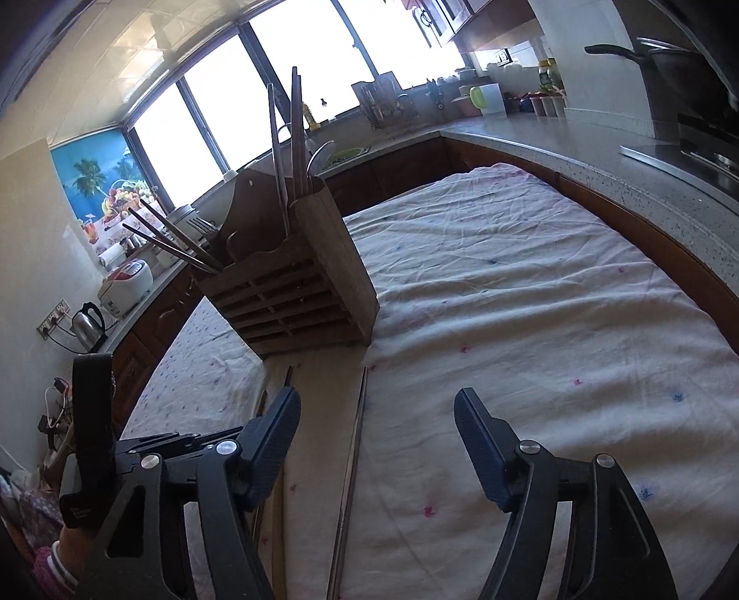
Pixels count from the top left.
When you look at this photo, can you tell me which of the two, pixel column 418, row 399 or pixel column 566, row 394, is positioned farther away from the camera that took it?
pixel column 418, row 399
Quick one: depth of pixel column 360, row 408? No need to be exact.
20 centimetres
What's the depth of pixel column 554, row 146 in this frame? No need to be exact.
36 centimetres
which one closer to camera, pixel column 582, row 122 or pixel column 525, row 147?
pixel column 525, row 147
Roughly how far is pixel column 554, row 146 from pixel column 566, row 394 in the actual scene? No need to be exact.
45 centimetres
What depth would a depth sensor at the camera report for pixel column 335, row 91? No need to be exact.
145 centimetres
